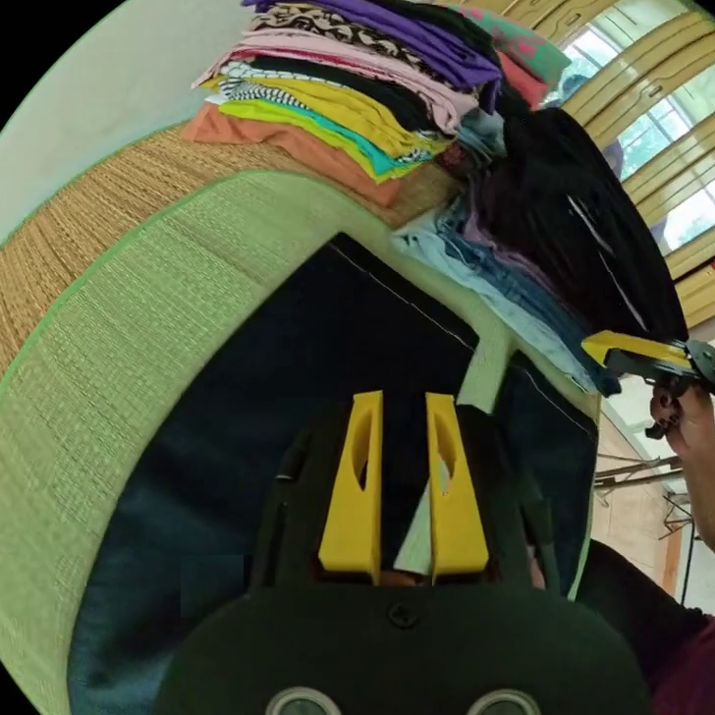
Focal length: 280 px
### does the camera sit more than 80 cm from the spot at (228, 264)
nope

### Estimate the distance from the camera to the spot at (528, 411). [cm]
48.9

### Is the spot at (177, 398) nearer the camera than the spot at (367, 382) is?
yep

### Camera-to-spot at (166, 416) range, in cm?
30.7

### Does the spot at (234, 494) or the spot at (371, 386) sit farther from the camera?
spot at (371, 386)

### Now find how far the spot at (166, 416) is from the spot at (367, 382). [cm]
28.3

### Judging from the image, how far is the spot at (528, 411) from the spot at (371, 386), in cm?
34.4

